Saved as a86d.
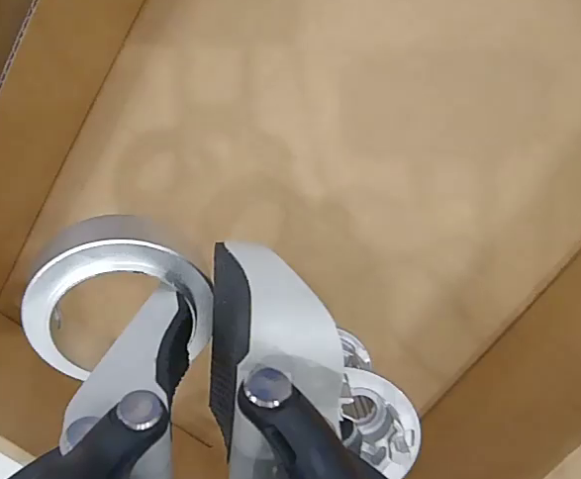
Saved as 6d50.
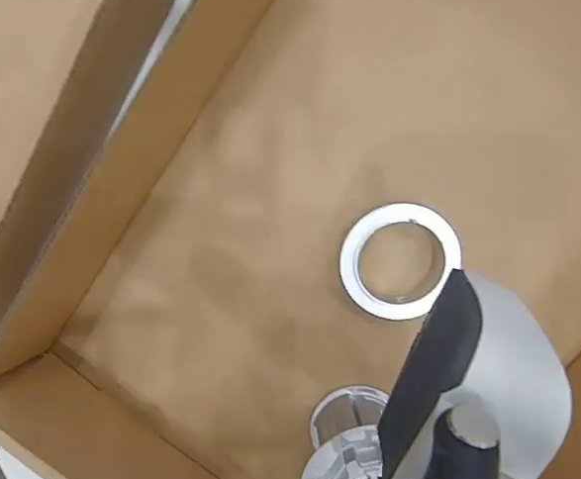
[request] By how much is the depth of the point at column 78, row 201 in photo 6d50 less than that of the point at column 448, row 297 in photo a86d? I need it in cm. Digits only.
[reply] 6.0
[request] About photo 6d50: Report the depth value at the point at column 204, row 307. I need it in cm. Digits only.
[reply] 22.5
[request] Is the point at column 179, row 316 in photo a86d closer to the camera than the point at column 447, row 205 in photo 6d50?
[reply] Yes
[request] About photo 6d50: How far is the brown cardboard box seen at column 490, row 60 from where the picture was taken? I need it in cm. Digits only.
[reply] 20.7
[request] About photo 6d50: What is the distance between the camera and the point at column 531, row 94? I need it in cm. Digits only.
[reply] 20.9
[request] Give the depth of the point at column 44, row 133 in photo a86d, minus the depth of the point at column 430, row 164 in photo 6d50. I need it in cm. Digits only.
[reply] -5.2
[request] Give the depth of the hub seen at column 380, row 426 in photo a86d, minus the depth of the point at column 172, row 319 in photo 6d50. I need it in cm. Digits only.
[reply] -5.7
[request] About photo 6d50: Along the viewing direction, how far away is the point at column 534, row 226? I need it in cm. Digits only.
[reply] 22.0
